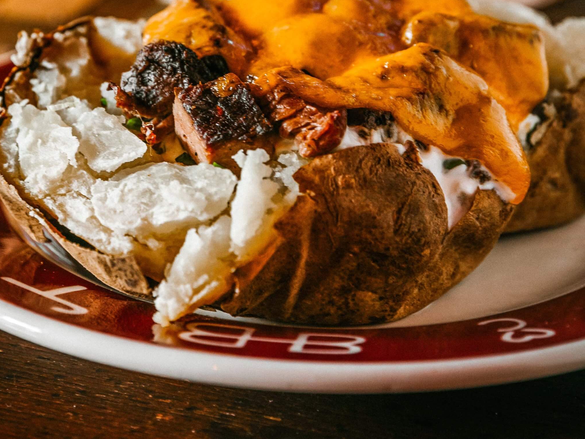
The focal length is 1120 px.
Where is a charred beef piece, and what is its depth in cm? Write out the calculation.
Position in the image: (163, 82)
Opposite edges: (127, 113), (196, 54)
Size in the image = sqrt((196 - 127)^2 + (113 - 54)^2) = 91 px
Real size: about 2.2 cm
Depth = focal length * real size / size in the image = 1120 * 2.2 / 91 = 27.1 cm
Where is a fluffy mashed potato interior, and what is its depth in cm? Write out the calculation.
Position in the image: (137, 180)
Opposite edges: (15, 58), (248, 258)
Size in the image = sqrt((248 - 15)^2 + (258 - 58)^2) = 307 px
Real size: about 7.1 cm
Depth = focal length * real size / size in the image = 1120 * 7.1 / 307 = 25.9 cm
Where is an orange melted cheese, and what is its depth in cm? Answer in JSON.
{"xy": [374, 53], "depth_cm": 28.0}
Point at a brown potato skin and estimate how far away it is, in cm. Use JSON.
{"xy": [318, 241], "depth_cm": 25.6}
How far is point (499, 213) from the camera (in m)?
0.279
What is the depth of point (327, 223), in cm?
25.5
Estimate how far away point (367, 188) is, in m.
0.257
